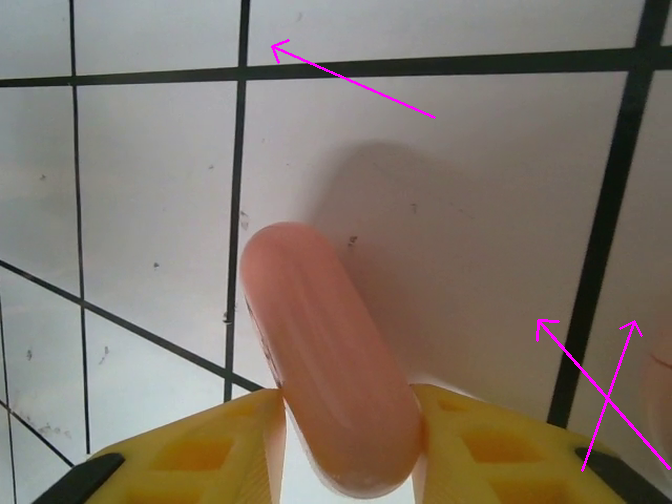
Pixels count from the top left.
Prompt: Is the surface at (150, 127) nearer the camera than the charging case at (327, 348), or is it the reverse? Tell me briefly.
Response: The closer one is the charging case at (327, 348).

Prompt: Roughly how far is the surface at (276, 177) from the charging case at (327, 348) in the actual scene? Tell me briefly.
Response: Estimated: 5.9 cm.

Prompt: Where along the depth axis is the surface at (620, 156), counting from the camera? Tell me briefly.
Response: Roughly 7.7 cm.

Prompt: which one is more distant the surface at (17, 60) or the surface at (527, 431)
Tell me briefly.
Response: The surface at (17, 60), it's more distant.

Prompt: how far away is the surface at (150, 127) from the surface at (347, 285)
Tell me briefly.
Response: Around 10.6 cm, point to point.

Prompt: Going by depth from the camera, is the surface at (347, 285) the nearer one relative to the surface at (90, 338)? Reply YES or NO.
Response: YES.

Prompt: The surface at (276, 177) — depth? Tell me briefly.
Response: 12.3 cm from the camera.

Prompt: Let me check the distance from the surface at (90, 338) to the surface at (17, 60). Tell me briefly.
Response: About 14.0 cm apart.

